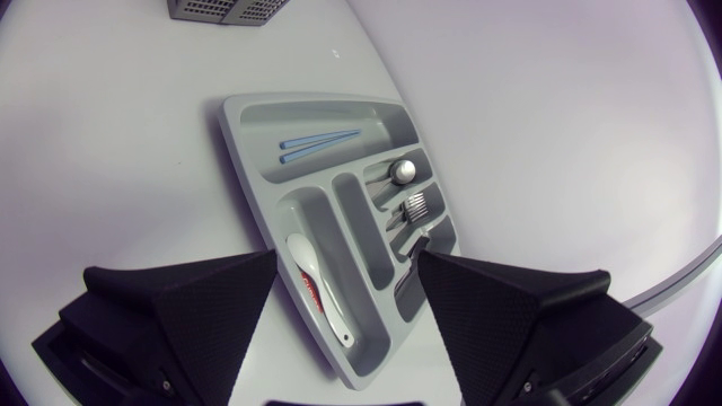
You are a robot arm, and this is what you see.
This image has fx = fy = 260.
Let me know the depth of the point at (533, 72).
0.470 metres
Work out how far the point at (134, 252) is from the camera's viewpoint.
0.118 metres
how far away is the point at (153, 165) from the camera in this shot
0.145 metres
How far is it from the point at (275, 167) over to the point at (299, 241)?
0.075 metres
